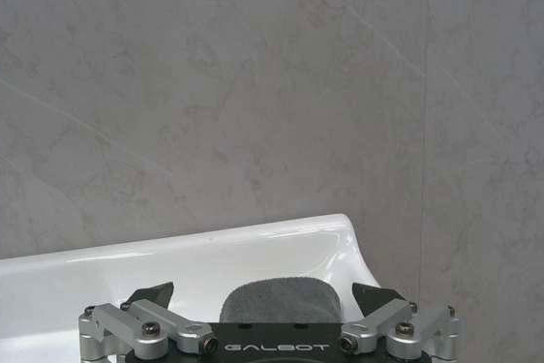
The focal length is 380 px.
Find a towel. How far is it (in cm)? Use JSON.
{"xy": [281, 302], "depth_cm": 25.0}
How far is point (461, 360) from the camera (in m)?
0.428
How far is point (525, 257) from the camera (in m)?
0.388
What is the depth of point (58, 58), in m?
0.291
